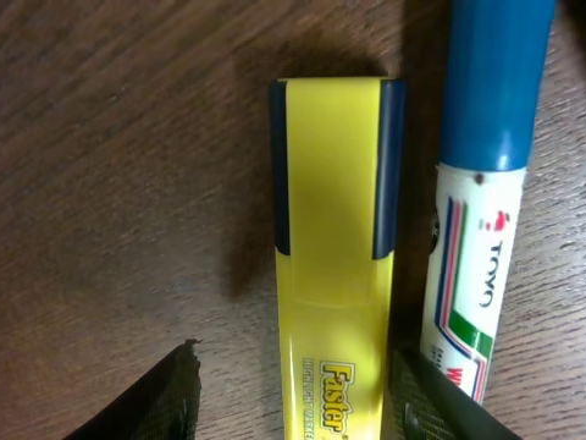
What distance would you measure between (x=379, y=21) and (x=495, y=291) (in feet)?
0.18

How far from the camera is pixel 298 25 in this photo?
0.246ft

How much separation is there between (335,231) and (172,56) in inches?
1.92

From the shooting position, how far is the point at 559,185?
0.258 feet

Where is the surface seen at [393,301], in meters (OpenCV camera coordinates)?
(0.024, 0.020, 0.095)

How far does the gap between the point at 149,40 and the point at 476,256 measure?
0.251 feet

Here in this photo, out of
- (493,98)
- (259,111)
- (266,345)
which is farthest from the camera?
(266,345)

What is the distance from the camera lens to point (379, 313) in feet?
0.26

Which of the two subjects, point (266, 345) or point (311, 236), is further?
point (266, 345)

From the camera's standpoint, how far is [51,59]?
8.5 cm

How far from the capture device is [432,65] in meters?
0.07

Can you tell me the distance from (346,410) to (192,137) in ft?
0.23

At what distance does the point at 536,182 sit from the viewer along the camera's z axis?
79 millimetres

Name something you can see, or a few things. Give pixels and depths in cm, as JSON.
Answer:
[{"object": "dark wood-grain table", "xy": [70, 159], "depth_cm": 9.4}, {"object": "yellow highlighter", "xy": [330, 245], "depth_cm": 7.4}, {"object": "blue-capped marker", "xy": [490, 122], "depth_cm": 6.4}]

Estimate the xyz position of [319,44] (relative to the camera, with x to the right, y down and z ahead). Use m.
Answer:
(0.005, -0.034, 0.076)

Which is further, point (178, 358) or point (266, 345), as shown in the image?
point (266, 345)

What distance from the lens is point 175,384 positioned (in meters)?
0.08

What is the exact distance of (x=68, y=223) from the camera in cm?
10.2
